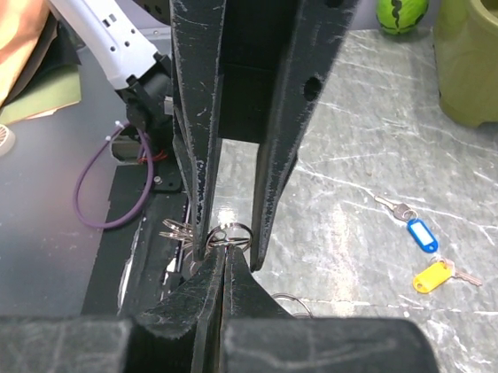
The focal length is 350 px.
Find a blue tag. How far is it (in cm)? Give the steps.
Position in the image: (418, 228)
Edges: (410, 220), (434, 251)
Size in the image = √((434 - 410)² + (251 - 220)²) = 39 px
Real size ≈ 4.9 cm
Depth = focal length · real size / size in the image = 350 · 4.9 / 39 = 44.0 cm
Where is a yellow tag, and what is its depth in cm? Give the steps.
Position in the image: (438, 272)
Edges: (415, 289), (447, 266)
Size in the image = √((447 - 415)² + (289 - 266)²) = 39 px
Real size ≈ 4.9 cm
Depth = focal length · real size / size in the image = 350 · 4.9 / 39 = 44.0 cm
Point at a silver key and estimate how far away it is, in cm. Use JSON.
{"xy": [402, 212], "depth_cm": 46.7}
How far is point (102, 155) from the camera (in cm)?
57.9
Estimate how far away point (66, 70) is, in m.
0.691
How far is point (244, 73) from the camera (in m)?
0.164
